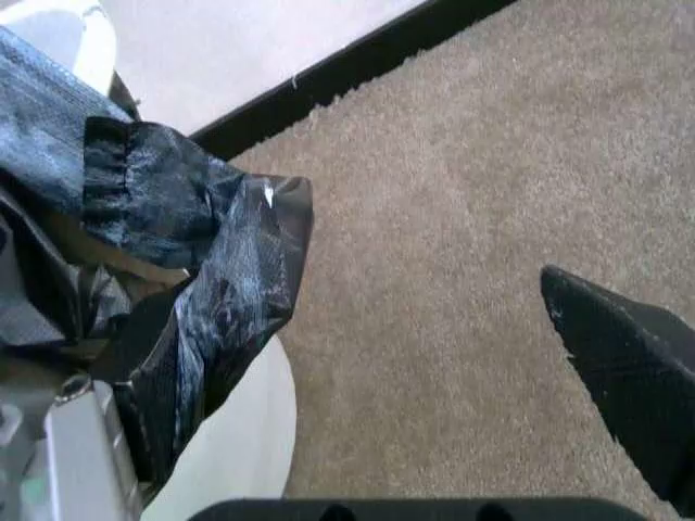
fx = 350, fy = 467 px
The estimated depth of the surface at <497, 381> from the camera is 29.8 cm.
The estimated depth of the surface at <164, 70> from the camera is 45.8 cm.
The estimated depth of the surface at <530, 279> from the camera is 32.5 cm.
The estimated depth of the surface at <609, 204> from the camera is 32.8 cm.
The estimated depth of the surface at <188, 72> from the camera is 46.7 cm.
The estimated depth of the surface at <653, 382> from the camera is 7.4 cm.
